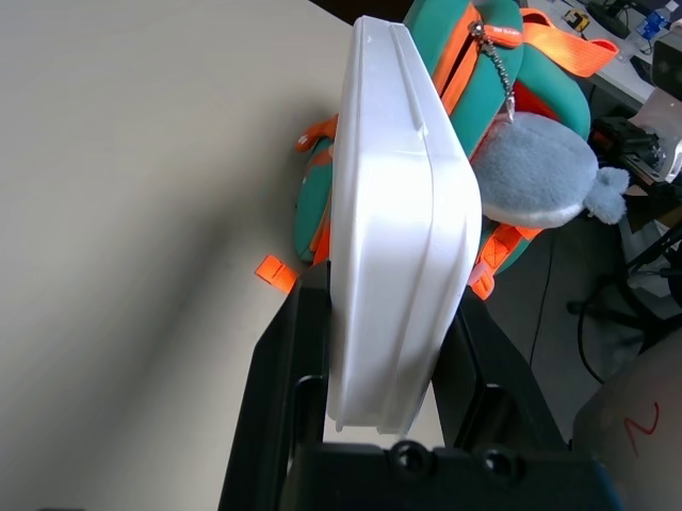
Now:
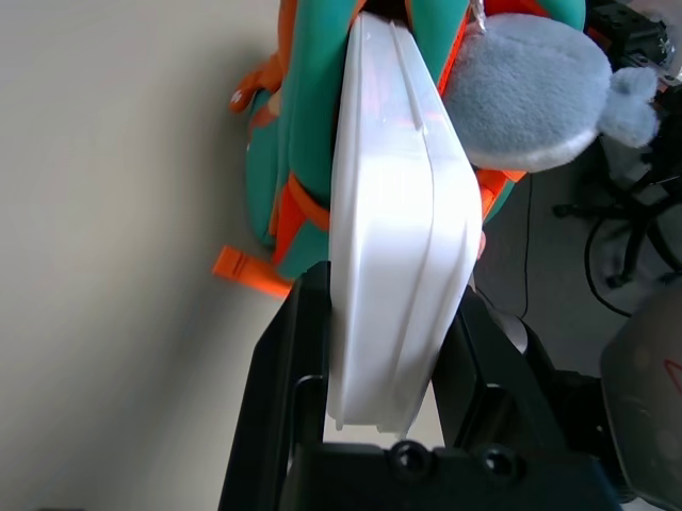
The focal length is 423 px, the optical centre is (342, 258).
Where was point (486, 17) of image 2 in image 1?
[515, 112]
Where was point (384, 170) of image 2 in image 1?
moved
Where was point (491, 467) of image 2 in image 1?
on the gripper
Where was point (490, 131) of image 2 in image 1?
[505, 192]
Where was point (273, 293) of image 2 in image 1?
hidden
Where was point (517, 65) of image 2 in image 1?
[532, 148]
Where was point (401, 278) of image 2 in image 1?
moved
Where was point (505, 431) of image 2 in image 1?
on the gripper
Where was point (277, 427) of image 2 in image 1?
on the gripper
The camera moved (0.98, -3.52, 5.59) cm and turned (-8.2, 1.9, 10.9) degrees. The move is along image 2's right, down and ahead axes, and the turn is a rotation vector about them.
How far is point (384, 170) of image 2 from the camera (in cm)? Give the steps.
Same point in image 1: it moved, so can't triangulate
Estimated depth ≈ 8.2 cm
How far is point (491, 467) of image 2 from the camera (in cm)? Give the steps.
Same point in image 1: it moves with the camera, so can't triangulate
Estimated depth ≈ 6.1 cm
